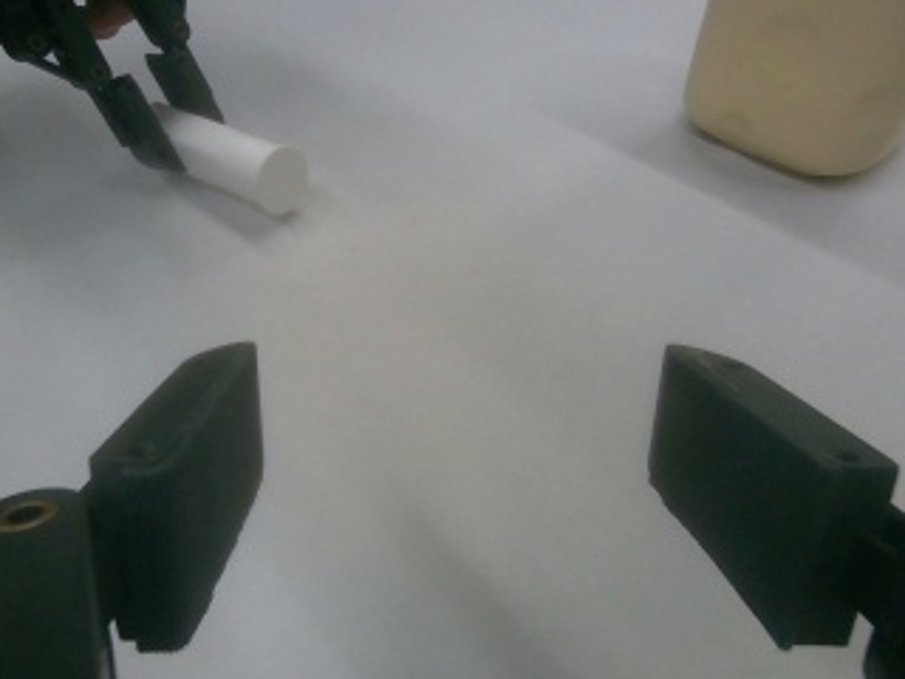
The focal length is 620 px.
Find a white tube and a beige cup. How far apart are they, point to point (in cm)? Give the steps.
White tube: pixel (241, 162), depth ≈ 24.0 cm
Beige cup: pixel (818, 74), depth ≈ 22.3 cm
Gap in the image plane ≈ 21.7 cm
Depth gap = 24.0 − 22.3 = 1.7 cm
Total distance = √(gap in the image plane² + depth gap²) = √(21.7² + 1.7²) = 21.8 cm
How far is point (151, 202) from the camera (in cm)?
26.4
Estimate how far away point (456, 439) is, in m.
0.18
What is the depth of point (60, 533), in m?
0.06
